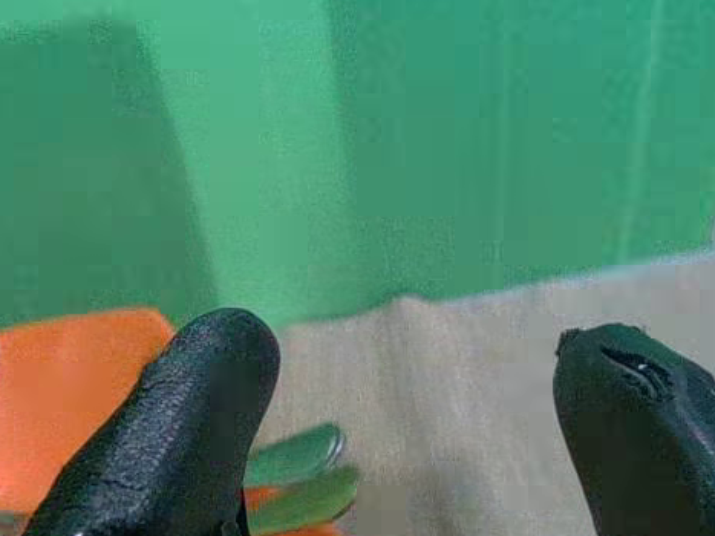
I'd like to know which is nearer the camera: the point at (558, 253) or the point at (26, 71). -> Between the point at (26, 71) and the point at (558, 253), the nearer to the camera turns out to be the point at (26, 71).
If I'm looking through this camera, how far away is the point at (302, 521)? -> Relative to the camera, the point at (302, 521) sits at a depth of 16.1 cm.
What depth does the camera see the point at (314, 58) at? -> The camera depth at the point at (314, 58) is 28.8 cm.
